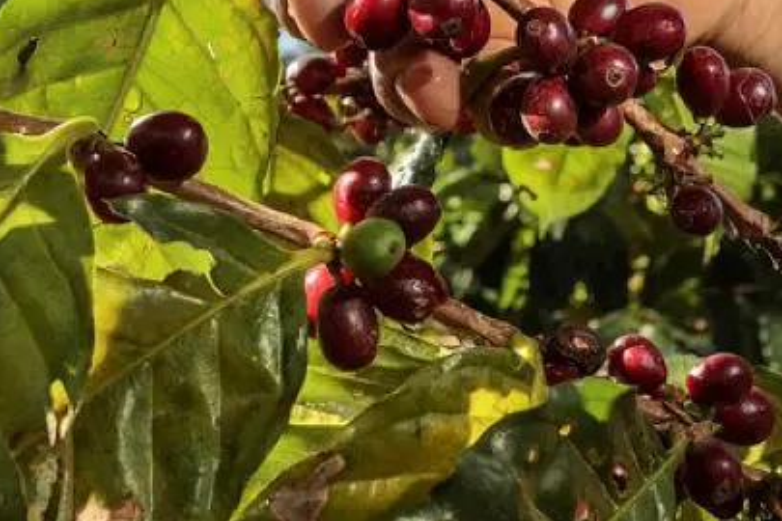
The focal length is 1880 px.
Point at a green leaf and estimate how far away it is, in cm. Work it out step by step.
Position in the image: (141, 27)
Edges: (10, 0), (277, 54)
Apparent size = sqrt((277 - 10)^2 + (54 - 0)^2) = 272 px
True size: about 5.5 cm
Distance from the camera = focal length * true size / apparent size = 1880 * 5.5 / 272 = 38.0 cm
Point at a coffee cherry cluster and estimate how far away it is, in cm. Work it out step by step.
Position in the image: (373, 265)
Edges: (346, 369), (389, 170)
Apparent size = sqrt((389 - 346)^2 + (369 - 170)^2) = 204 px
True size: about 3.5 cm
Distance from the camera = focal length * true size / apparent size = 1880 * 3.5 / 204 = 32.3 cm
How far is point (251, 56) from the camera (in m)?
0.383
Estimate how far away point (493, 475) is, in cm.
30.4
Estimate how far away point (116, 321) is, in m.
0.304
